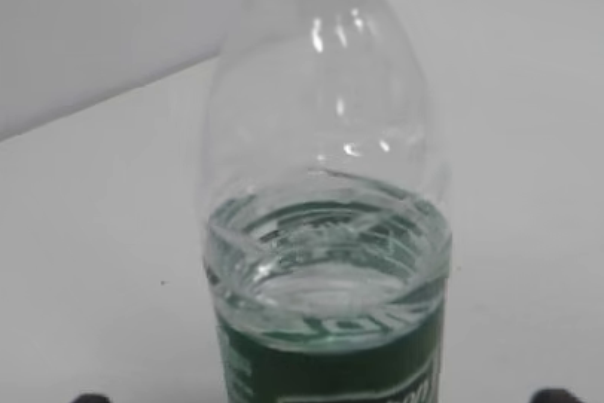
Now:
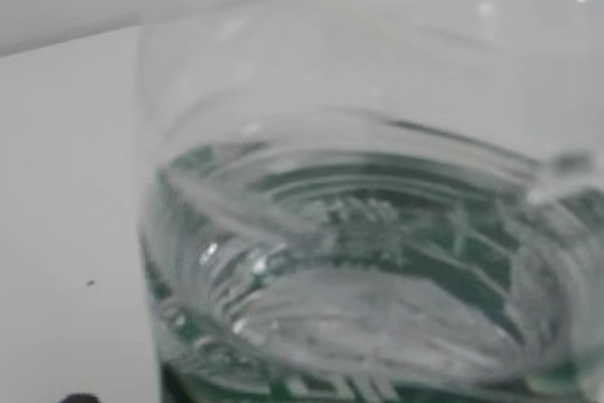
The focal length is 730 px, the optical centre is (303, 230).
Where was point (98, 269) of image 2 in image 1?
[165, 275]
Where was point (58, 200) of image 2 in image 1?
[130, 227]
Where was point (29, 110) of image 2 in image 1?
[97, 159]
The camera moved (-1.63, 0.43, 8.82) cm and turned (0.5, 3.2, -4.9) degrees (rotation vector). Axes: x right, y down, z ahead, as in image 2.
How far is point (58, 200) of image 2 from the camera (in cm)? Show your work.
In image 1: (130, 227)
Lens distortion: small
Corrected for the turn = (130, 227) rotated by (-0.5, -3.2, 4.9) degrees = (87, 217)
Parallax in x = 87 - 58 = 29 px
Pixels from centre = 87 - 303 = -216 px
Depth = (focal length × move right - pixels from centre × move ahead) / parallax = (730 × (-1.63) - (-216) × 8.82) / 29 = (-1189.9 - (-1905.12)) / 29 = 715.22 / 29 = 24.7 cm
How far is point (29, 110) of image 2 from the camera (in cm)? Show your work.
In image 1: (97, 159)
Lens distortion: small
Corrected for the turn = (97, 159) rotated by (-0.5, -3.2, 4.9) degrees = (59, 145)
Parallax in y = 145 - 110 = 35 px
Pixels from centre = 145 - 230 = -85 px
Depth = (focal length × move down - pixels from centre × move ahead) / parallax = (730 × 0.43 - (-85) × 8.82) / 35 = (313.9 - (-749.7)) / 35 = 1063.6 / 35 = 30.4 cm
